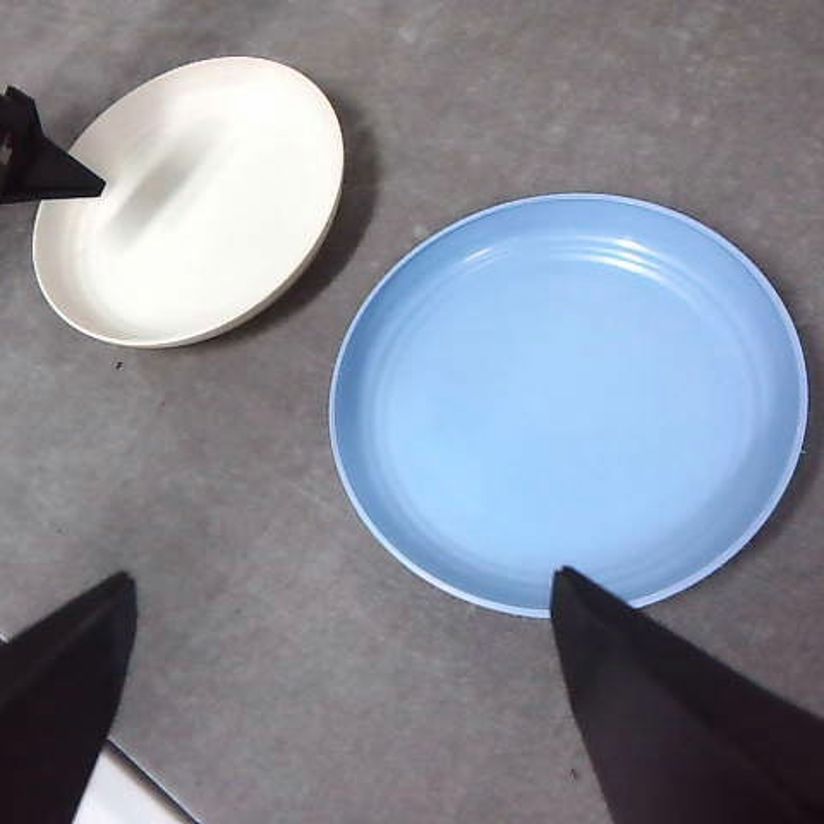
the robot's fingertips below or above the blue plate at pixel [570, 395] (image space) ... below
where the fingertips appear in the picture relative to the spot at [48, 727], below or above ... above
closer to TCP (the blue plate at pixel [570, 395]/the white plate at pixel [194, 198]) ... blue plate
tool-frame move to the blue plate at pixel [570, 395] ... 0.104 m to the right, 0.050 m down and 0.229 m forward
